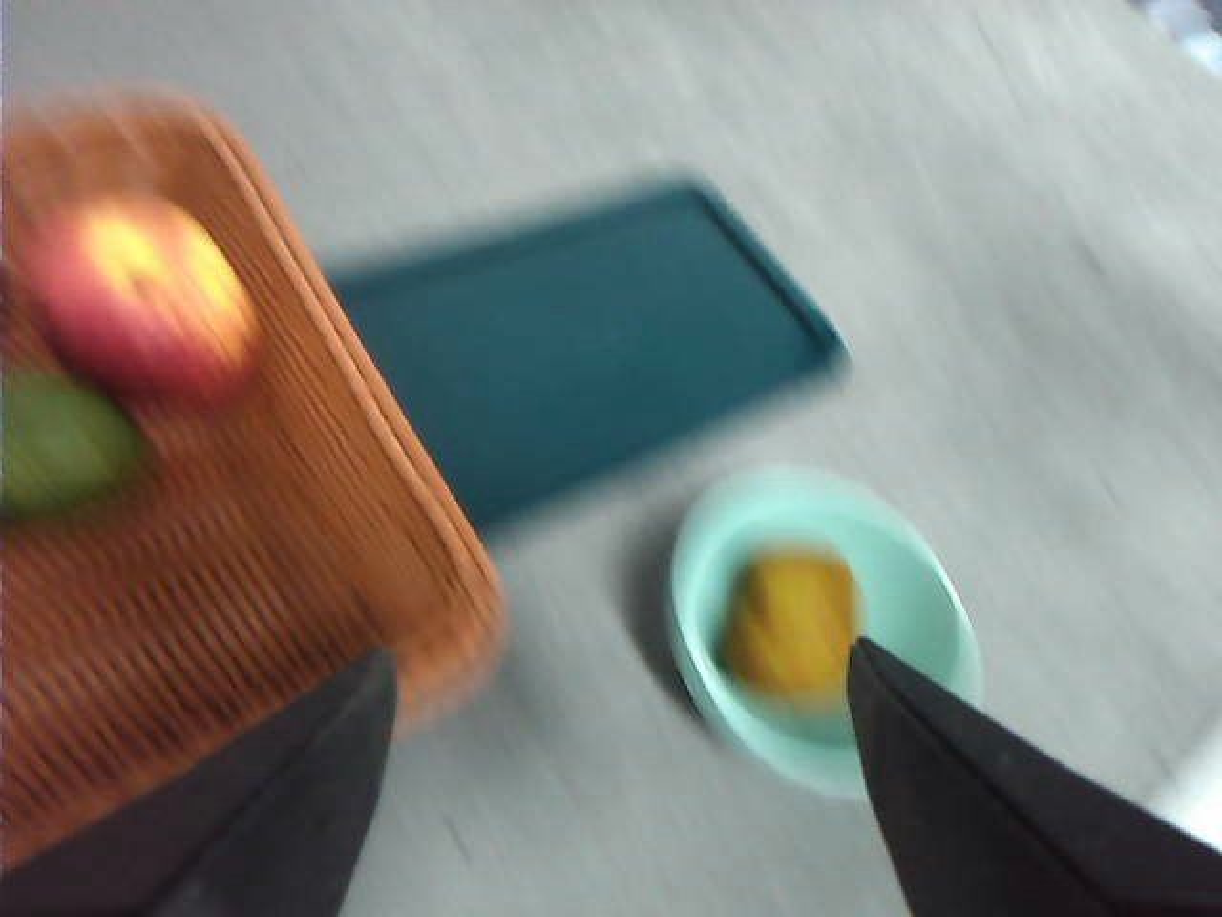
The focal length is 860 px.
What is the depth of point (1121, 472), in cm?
49.5
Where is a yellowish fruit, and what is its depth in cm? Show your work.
Location: (787, 621)
Edges: (777, 698), (808, 549)
Apparent size = √((808 - 777)² + (698 - 549)²) = 152 px
Real size ≈ 6.2 cm
Distance = focal length · real size / apparent size = 860 · 6.2 / 152 = 35.1 cm
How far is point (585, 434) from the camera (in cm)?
40.8
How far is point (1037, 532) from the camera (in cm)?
45.5
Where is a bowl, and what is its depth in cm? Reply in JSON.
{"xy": [703, 574], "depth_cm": 35.6}
